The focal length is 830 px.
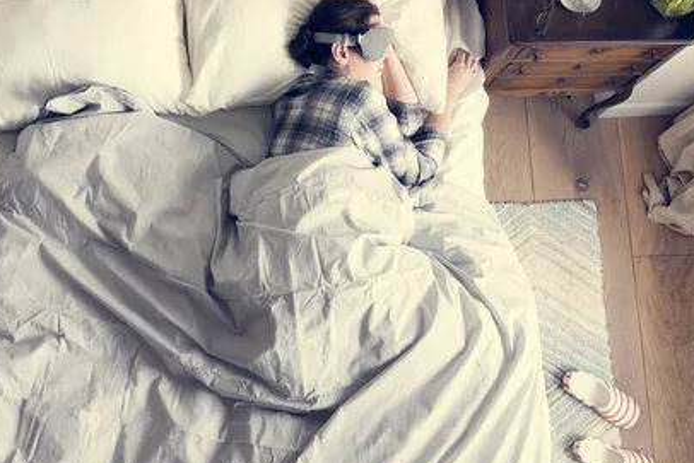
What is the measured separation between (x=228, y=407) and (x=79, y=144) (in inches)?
22.5

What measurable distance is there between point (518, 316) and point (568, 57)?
0.65 meters

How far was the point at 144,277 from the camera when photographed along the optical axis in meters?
1.52

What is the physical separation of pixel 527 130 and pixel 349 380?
106 cm

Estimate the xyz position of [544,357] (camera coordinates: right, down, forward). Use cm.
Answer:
(49, 32, 210)

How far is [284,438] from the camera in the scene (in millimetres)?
1426

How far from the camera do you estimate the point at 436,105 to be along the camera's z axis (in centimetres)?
183

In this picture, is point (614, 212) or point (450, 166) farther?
point (614, 212)

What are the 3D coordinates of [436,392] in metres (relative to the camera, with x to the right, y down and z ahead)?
(0.16, 0.28, 1.46)

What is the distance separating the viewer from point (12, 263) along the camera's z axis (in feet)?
4.92

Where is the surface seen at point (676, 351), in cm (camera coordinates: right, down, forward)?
(84, 31, 217)

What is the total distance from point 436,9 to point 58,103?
0.81m

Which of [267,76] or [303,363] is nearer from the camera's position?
[303,363]

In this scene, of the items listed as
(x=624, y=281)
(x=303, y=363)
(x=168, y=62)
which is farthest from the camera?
(x=624, y=281)

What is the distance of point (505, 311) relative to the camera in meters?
1.59

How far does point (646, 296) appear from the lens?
2196mm

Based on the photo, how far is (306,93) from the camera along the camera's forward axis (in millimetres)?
1698

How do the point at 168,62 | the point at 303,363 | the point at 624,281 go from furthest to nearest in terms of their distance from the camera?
the point at 624,281 → the point at 168,62 → the point at 303,363

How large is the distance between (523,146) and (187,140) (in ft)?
3.25

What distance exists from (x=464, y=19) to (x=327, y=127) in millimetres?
496

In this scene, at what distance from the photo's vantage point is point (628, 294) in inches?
86.1

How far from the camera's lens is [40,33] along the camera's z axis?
1602mm

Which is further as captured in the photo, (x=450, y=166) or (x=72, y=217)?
(x=450, y=166)
